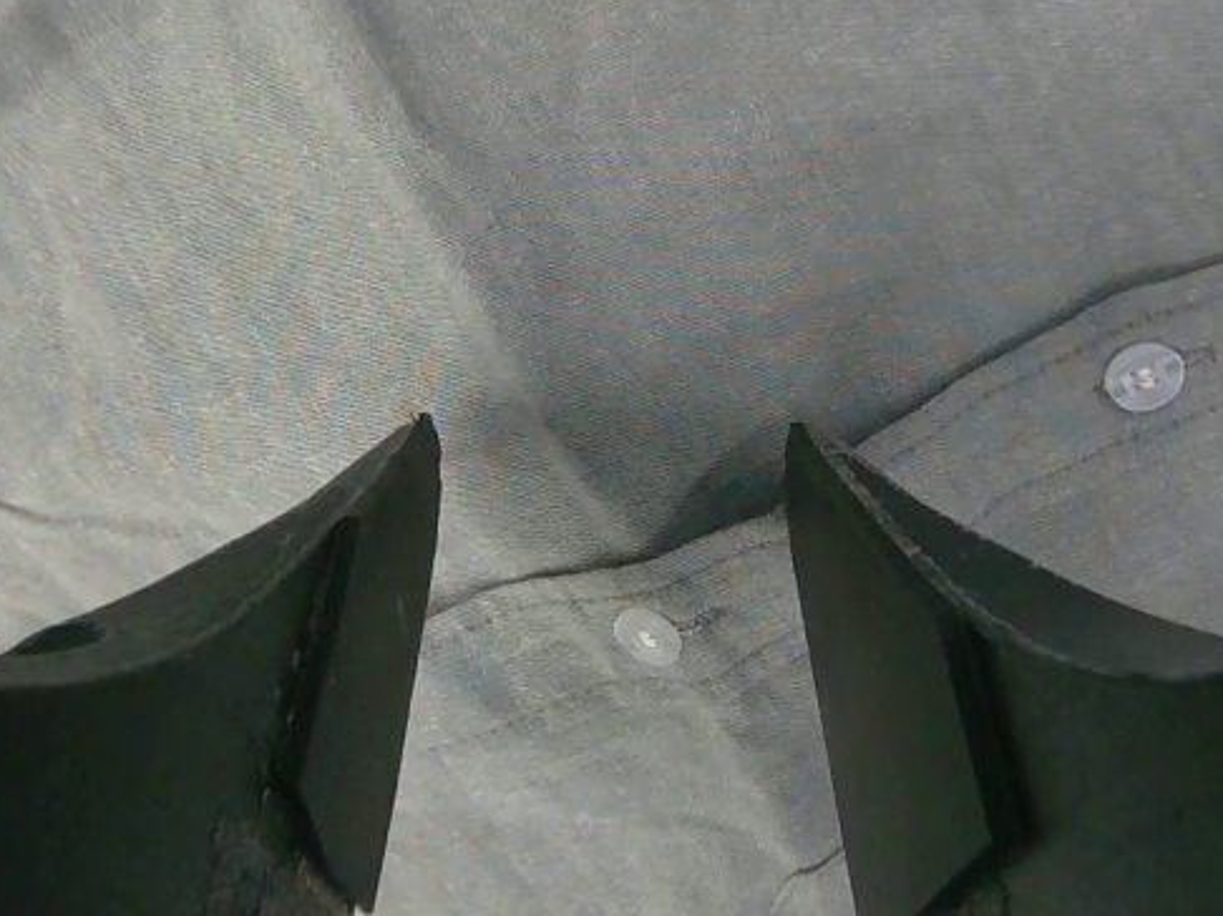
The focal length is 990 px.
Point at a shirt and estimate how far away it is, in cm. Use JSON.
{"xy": [580, 86], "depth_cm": 14.9}
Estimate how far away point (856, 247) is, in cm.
15.2
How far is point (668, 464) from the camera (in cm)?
16.0
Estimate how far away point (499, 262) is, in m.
0.155
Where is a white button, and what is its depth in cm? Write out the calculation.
Pixel: (650, 637)
Endpoints: (619, 613), (678, 660)
Size in the image = √((678 − 619)² + (660 − 613)²) = 75 px
Actual size ≈ 1.3 cm
Distance from the camera = focal length × actual size / size in the image = 990 × 1.3 / 75 = 17.2 cm
